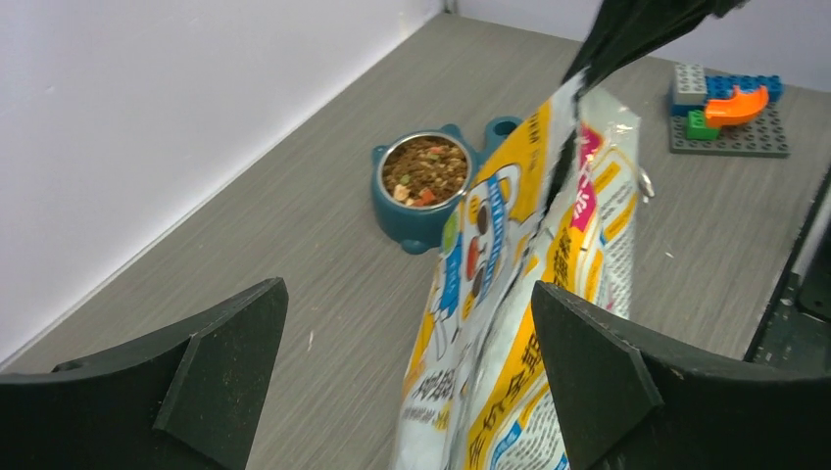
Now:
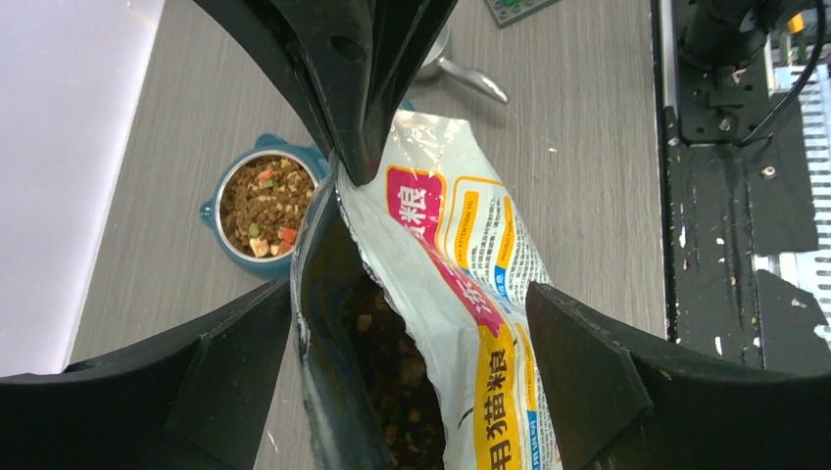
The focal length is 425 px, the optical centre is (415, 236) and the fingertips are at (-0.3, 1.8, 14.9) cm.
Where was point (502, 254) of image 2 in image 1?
[612, 227]
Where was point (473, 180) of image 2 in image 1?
[622, 158]
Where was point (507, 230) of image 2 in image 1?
[623, 214]
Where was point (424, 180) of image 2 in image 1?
[591, 133]
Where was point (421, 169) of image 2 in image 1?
[591, 126]
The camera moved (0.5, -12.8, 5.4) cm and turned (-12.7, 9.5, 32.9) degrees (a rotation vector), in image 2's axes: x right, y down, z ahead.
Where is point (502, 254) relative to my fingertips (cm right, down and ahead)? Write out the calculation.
Match in image 1: (612, 227)
Lens distortion: small
Corrected for the turn = (612, 227) rotated by (12.7, -9.5, -32.9) degrees = (481, 51)
Disparity in y = 51 - 254 = -203 px
Pixels from centre = 51 - 236 = -185 px
Depth = (focal length × move down - pixels from centre × move ahead) / disparity = (425 × (-12.8) - (-185) × 5.4) / (-203) = (-5440 - (-999)) / (-203) = -4441 / (-203) = 21.9 cm
Right of the camera = (x - centre x) × depth / focal length = (502 - 415) × 21.9 / 425 = 4.5 cm
Down from the camera = (y - centre y) × depth / focal length = (254 - 236) × 21.9 / 425 = 0.9 cm
From the fingertips = (right, down, depth) - fingertips = (4.5, 0.9, 21.9) - (-0.3, 1.8, 14.9) = (4.8, -0.9, 7.0) cm
Between the fingers? no
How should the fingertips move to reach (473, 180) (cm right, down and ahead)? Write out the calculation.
Match in image 1: (622, 158)
Lens distortion: small
Corrected for the turn = (622, 158) rotated by (12.7, -9.5, -32.9) degrees = (455, -21)
Disparity in y = -21 - 180 = -201 px
Pixels from centre = -21 - 236 = -257 px
Depth = (focal length × move down - pixels from centre × move ahead) / disparity = (425 × (-12.8) - (-257) × 5.4) / (-201) = (-5440 - (-1387.8)) / (-201) = -4052.2 / (-201) = 20.2 cm
Right of the camera = (x - centre x) × depth / focal length = (473 - 415) × 20.2 / 425 = 2.8 cm
Down from the camera = (y - centre y) × depth / focal length = (180 - 236) × 20.2 / 425 = -2.7 cm
From the fingertips = (right, down, depth) - fingertips = (2.8, -2.7, 20.2) - (-0.3, 1.8, 14.9) = (3.1, -4.5, 5.3) cm
Between the fingers? no
